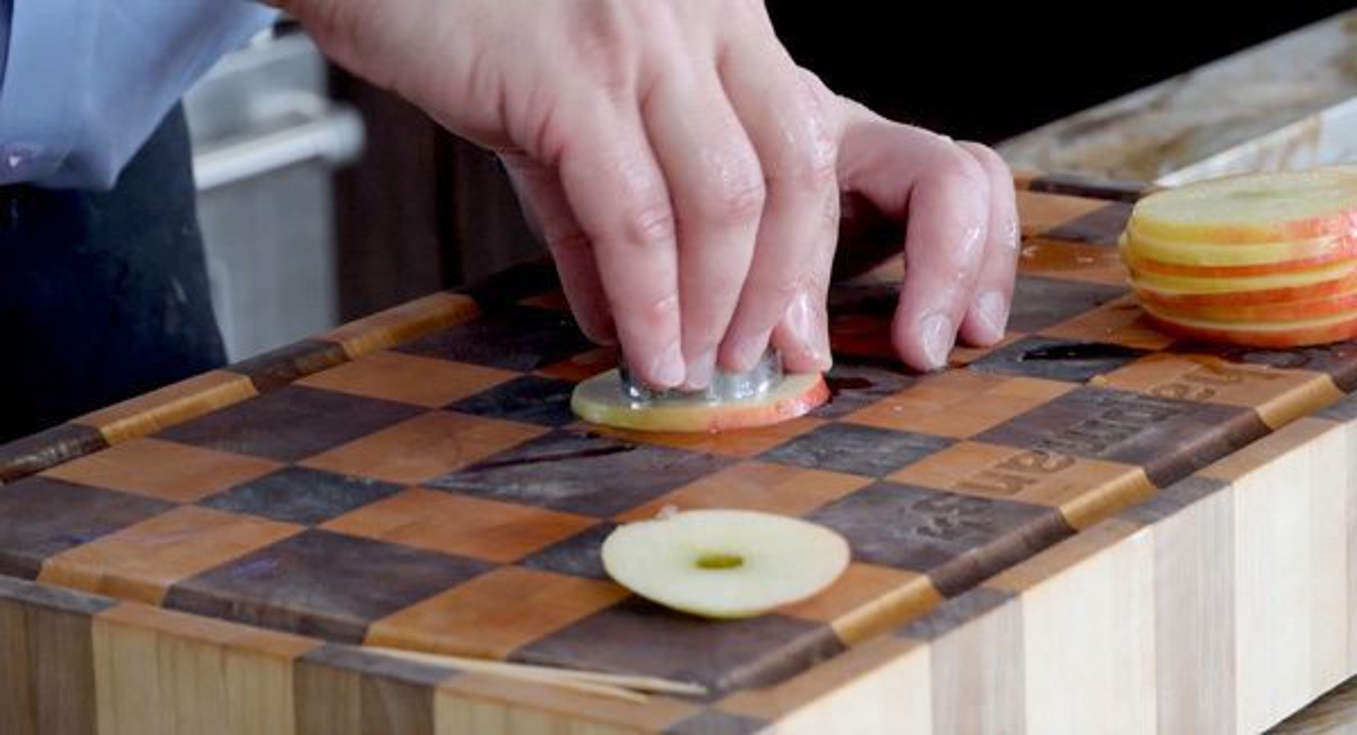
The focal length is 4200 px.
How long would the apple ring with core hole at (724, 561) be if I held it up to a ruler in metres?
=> 0.062 meters
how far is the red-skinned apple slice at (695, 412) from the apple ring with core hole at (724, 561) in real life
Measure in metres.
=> 0.132 meters
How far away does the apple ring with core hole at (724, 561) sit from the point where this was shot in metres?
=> 1.074 meters
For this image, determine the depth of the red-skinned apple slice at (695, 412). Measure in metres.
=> 1.201 meters
